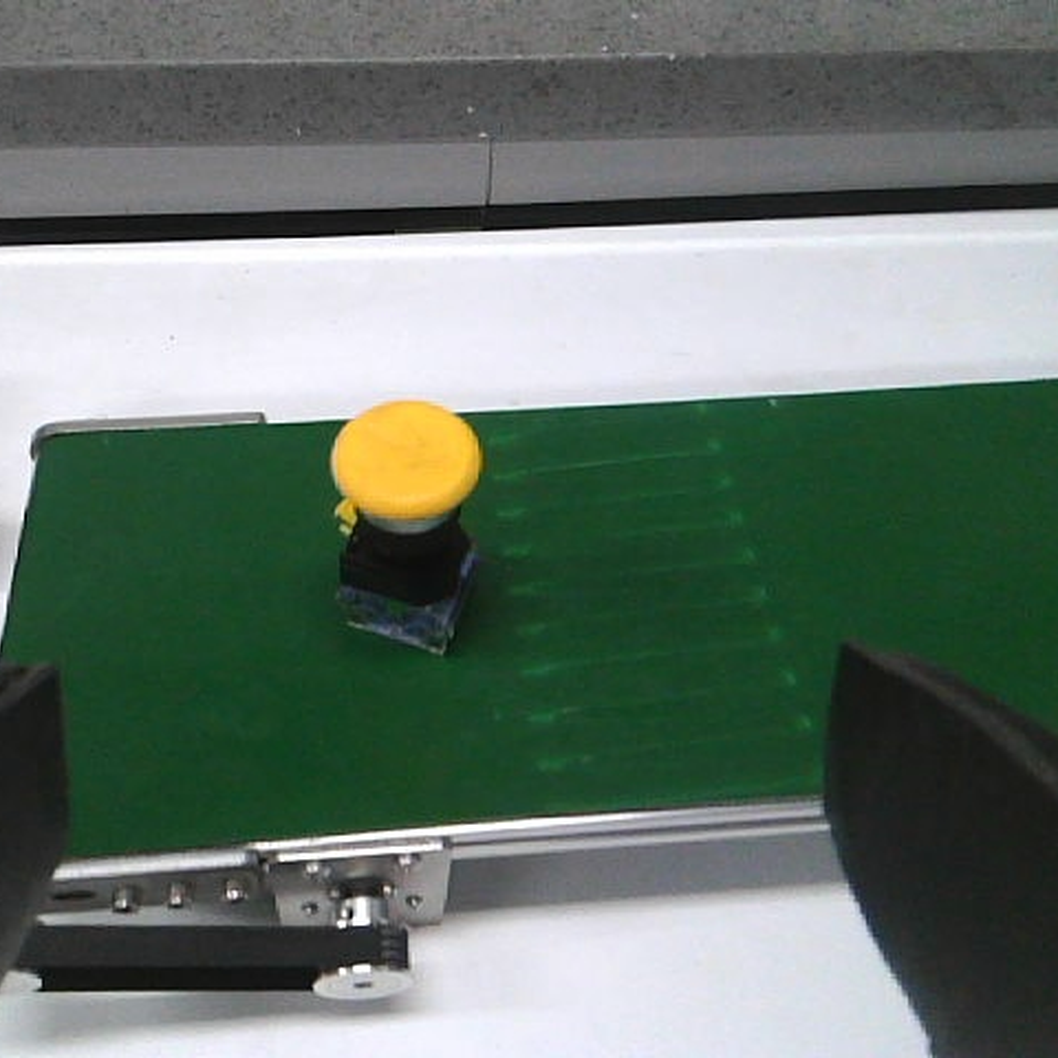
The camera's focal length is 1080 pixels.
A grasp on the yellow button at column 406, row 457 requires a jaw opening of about 0.04 m.
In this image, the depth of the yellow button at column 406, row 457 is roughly 0.28 m.
